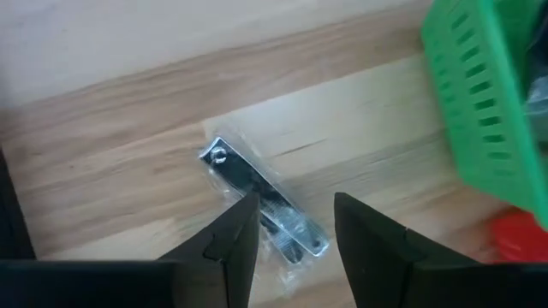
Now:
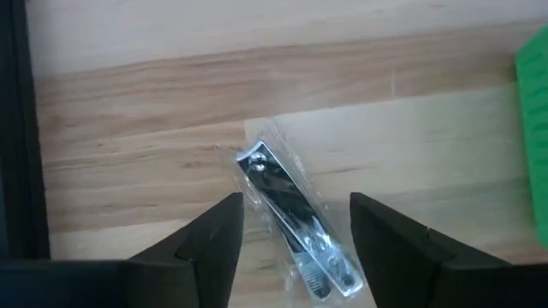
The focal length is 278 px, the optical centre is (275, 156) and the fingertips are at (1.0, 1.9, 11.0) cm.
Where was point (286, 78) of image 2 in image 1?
[233, 77]
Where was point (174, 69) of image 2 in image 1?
[129, 85]
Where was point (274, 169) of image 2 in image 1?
[234, 160]
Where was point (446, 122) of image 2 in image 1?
[374, 93]
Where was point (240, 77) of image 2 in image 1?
[191, 83]
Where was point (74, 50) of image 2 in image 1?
[27, 82]
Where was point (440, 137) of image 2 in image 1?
[371, 107]
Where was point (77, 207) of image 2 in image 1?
[60, 227]
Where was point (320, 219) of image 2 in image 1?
[283, 195]
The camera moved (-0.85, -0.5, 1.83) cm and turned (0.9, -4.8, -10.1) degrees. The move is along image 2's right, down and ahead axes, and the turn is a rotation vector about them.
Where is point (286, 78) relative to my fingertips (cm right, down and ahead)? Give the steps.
Same point in image 1: (233, 77)
Lens distortion: small
Without the rotation = (233, 77) rotated by (-0.9, 4.8, 10.1) degrees = (270, 78)
Disparity in x = 270 - 286 = -16 px
Pixels from centre = 270 - 275 = -5 px
Depth = (focal length · move right - pixels from centre · move ahead) / disparity = (278 · (-0.85) - (-5) · 1.83) / (-16) = (-236.3 - (-9.15)) / (-16) = -227.15 / (-16) = 14.2 cm
Right of the camera = (x - centre x) · depth / focal length = (286 - 275) · 14.2 / 278 = 0.6 cm
Down from the camera = (y - centre y) · depth / focal length = (78 - 156) · 14.2 / 278 = -4.0 cm
From the fingertips = (right, down, depth) - fingertips = (0.6, -4.0, 14.2) - (1.0, 1.9, 11.0) = (-0.4, -5.9, 3.2) cm
Between the fingers? no
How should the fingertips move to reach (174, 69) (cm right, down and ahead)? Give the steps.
Same point in image 1: (129, 85)
Lens distortion: small
Without the rotation = (129, 85) rotated by (-0.9, 4.8, 10.1) degrees = (171, 71)
Disparity in x = 171 - 174 = -3 px, too small to triangulate
Depth by eye ≈ 14.2 cm
Right of the camera = (x - centre x) · depth / focal length = (174 - 275) · 14.2 / 278 = -5.2 cm
Down from the camera = (y - centre y) · depth / focal length = (69 - 156) · 14.2 / 278 = -4.4 cm
From the fingertips = (right, down, depth) - fingertips = (-5.2, -4.4, 14.2) - (1.0, 1.9, 11.0) = (-6.2, -6.3, 3.2) cm
Between the fingers? no
